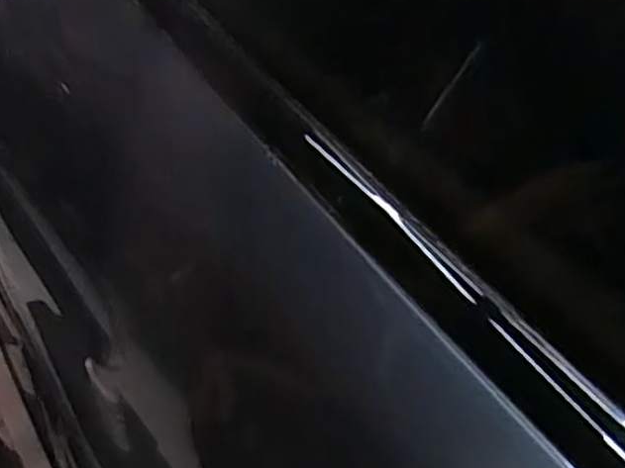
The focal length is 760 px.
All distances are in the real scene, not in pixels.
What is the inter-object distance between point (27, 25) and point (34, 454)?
49.91 inches

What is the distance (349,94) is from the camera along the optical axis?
36.52 inches

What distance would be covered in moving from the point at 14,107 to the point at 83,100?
0.114 meters

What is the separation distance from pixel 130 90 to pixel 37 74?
15.1cm

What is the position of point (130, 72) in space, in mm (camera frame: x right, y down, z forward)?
(-141, -124, 581)

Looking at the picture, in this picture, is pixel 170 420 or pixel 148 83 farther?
pixel 170 420

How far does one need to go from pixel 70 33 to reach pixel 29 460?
130.6 cm

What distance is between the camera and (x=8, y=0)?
2.292 feet

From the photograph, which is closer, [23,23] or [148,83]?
[148,83]

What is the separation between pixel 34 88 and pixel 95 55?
0.113m

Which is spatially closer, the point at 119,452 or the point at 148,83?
the point at 148,83

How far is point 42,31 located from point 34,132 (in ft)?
0.307

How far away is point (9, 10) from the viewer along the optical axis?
0.705m

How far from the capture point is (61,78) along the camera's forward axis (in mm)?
660

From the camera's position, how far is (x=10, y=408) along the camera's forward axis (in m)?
1.724

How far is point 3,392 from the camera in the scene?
1.770 metres

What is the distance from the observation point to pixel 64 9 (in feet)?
2.081

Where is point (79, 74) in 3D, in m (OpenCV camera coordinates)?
(-0.199, -0.137, 0.640)

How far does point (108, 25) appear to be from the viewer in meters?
0.583

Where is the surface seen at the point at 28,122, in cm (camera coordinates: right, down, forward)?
(-27.1, -10.7, 70.7)

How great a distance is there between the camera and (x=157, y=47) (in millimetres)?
538
